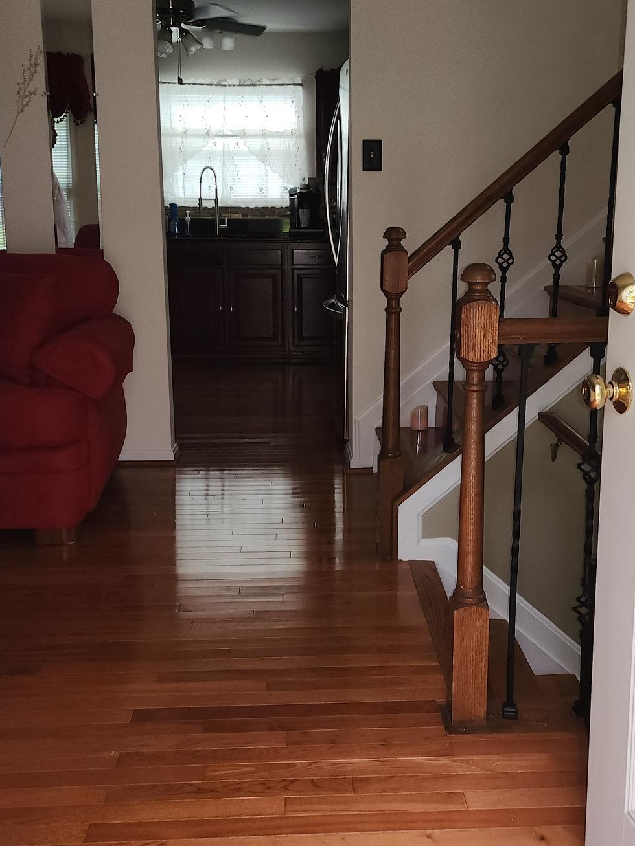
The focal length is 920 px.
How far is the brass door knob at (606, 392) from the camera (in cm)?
133.9
